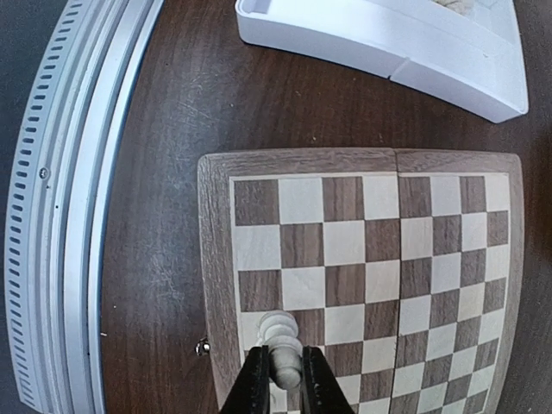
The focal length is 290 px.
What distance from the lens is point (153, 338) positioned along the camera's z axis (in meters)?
0.214

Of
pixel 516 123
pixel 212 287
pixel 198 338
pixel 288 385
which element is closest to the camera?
pixel 288 385

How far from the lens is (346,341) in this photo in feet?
0.649

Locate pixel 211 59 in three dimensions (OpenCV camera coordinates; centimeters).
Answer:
(-5.8, -12.2, 22.2)

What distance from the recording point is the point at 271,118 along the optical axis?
223mm

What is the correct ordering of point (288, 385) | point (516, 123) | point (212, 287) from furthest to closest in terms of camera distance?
point (516, 123) → point (212, 287) → point (288, 385)

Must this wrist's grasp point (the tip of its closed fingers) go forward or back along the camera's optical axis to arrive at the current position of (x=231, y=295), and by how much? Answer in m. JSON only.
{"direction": "forward", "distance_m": 0.103}

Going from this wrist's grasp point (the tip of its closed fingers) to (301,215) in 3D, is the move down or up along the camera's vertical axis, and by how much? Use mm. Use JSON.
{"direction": "up", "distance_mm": 47}

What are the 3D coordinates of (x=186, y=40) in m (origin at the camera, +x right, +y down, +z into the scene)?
(-0.082, -0.145, 0.221)

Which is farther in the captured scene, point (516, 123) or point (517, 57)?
point (516, 123)

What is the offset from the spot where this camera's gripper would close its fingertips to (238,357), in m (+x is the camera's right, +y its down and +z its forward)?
(-0.033, 0.058, 0.102)

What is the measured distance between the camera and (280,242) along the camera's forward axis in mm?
197

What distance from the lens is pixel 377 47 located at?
18.7cm

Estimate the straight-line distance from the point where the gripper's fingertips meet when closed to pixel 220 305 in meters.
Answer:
0.113

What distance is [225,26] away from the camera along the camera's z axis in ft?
0.731

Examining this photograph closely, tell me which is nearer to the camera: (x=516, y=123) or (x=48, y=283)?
(x=48, y=283)

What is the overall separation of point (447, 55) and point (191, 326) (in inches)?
13.37

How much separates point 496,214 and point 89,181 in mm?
352

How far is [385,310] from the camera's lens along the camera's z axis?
199mm

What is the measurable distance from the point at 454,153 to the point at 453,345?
163mm

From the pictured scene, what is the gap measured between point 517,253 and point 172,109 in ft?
1.093

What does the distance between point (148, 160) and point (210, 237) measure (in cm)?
8.5

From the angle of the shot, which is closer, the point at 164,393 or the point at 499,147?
the point at 164,393

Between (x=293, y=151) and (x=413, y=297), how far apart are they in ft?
0.466

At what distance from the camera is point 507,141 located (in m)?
0.236

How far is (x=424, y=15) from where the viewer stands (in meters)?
0.226

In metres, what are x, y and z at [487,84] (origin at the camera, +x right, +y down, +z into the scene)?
(0.212, -0.123, 0.230)
